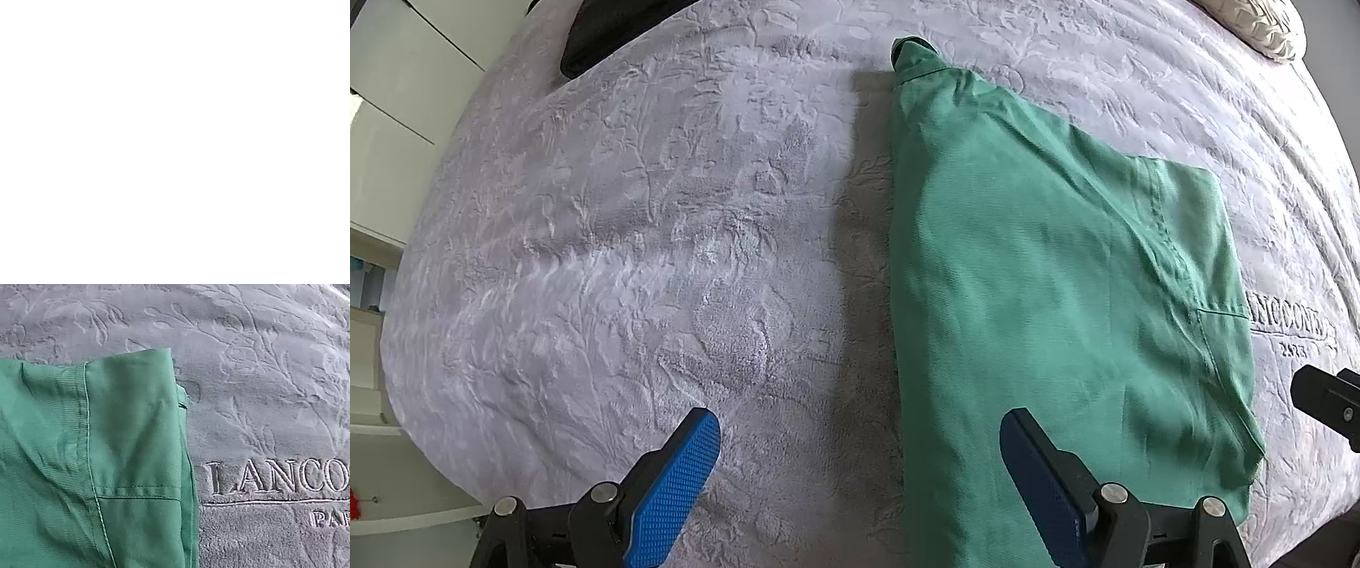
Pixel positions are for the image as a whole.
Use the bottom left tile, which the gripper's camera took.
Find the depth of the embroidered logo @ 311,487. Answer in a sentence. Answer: The camera is separated from the embroidered logo @ 311,487 by 23.4 cm.
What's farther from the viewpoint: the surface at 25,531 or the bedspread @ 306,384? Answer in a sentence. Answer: Of the surface at 25,531 and the bedspread @ 306,384, the one with the larger depth is the bedspread @ 306,384.
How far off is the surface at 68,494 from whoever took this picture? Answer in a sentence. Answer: Relative to the camera, the surface at 68,494 sits at a depth of 20.0 cm.
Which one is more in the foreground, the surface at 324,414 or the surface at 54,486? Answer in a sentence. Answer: In the depth comparison of the surface at 324,414 and the surface at 54,486, the closer one is the surface at 54,486.
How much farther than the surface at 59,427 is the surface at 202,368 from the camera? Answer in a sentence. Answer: The depth of the surface at 202,368 exceeds that of the surface at 59,427 by 5.4 cm.
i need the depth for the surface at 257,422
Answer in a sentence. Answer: The range from the camera to the surface at 257,422 is 26.2 cm.
